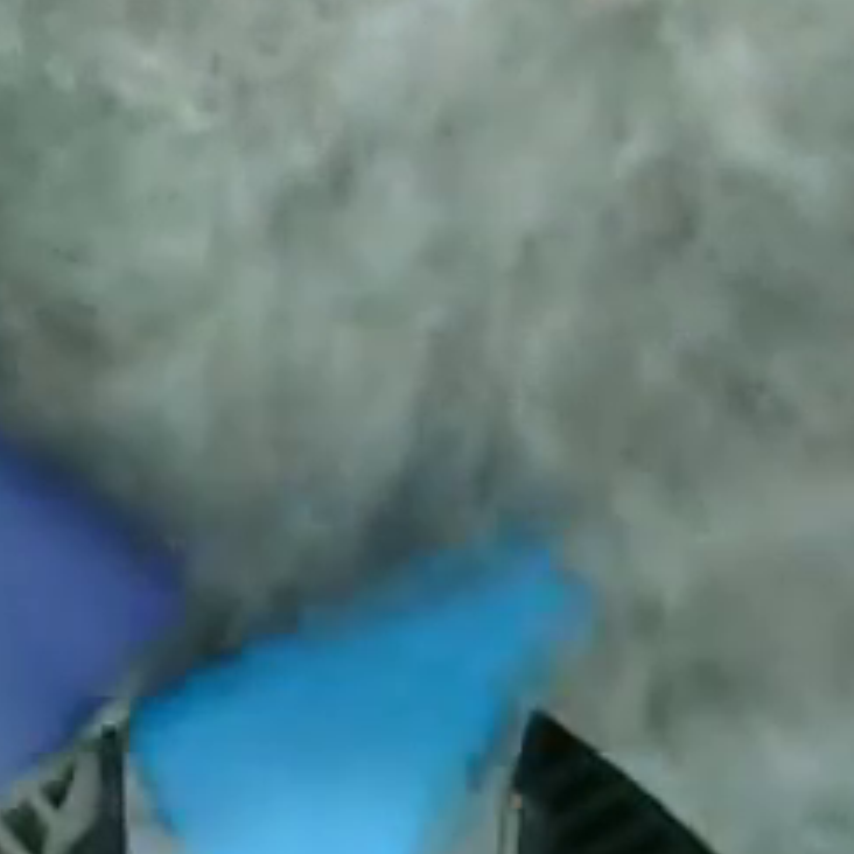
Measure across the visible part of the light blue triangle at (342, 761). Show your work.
Physical size: about 2.2 cm
Edges: (191, 678), (445, 818)
Apparent size = sqrt((445 - 191)^2 + (818 - 678)^2) = 290 px
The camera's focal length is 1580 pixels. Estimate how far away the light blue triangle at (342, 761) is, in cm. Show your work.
Depth = focal length * physical size / apparent size = 1580 * 2.2 / 290 = 12.0 cm
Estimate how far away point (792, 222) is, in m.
0.11
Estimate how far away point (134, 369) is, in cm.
11.4
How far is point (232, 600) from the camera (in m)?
0.12
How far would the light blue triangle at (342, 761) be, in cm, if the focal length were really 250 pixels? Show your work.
Depth = focal length * physical size / apparent size = 250 * 2.2 / 290 = 1.9 cm
